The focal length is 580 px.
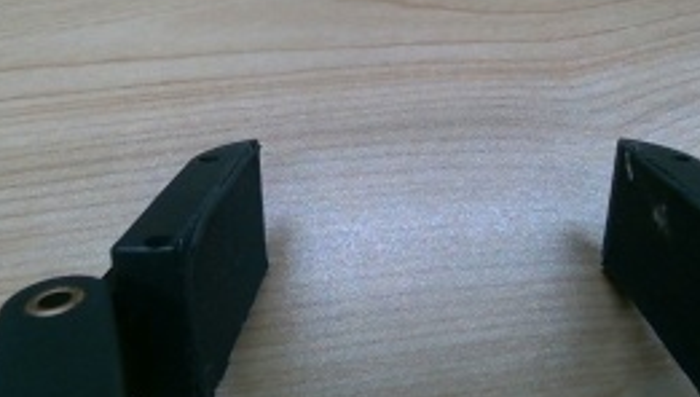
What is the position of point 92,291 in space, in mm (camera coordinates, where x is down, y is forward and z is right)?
(10, 67, -28)

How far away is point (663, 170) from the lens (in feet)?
0.255

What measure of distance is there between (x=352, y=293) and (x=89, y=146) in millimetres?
62

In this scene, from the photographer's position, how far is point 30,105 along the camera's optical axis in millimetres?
126

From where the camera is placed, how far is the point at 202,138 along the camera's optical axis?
0.395 feet

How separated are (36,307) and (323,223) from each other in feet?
0.180

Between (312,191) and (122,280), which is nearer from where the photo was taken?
(122,280)

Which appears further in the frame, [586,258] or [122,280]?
[586,258]

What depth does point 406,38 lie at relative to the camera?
0.423 ft

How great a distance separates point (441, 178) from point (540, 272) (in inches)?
1.01

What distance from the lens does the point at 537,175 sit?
0.114 metres

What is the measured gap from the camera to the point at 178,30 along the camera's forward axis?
0.132 meters

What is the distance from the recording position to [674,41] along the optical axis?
12.6 cm

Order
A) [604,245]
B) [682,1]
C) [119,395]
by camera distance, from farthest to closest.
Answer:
[682,1], [604,245], [119,395]

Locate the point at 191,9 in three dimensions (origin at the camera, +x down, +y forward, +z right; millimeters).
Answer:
(-44, 135, -37)

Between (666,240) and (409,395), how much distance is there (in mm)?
48

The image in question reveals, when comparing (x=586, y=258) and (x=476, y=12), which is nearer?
(x=586, y=258)

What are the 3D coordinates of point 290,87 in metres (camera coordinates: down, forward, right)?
(-0.024, 0.125, -0.013)

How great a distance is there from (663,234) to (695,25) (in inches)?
3.05

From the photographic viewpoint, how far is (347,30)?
0.428ft

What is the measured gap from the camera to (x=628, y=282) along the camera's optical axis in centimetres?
9.6

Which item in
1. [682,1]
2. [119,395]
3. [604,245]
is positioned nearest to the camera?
[119,395]

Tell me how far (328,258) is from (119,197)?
0.043 metres
